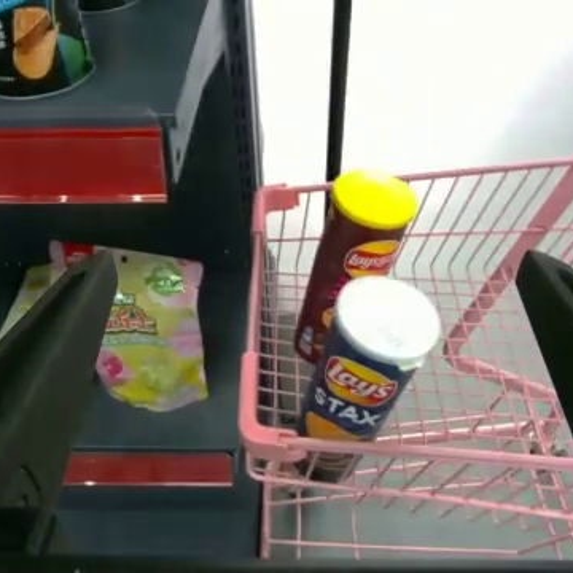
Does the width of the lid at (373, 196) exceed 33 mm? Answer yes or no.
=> yes
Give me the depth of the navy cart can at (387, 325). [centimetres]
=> 33.0 cm
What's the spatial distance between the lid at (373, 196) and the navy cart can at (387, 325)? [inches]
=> 5.3 in
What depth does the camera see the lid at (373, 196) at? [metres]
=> 0.424 m
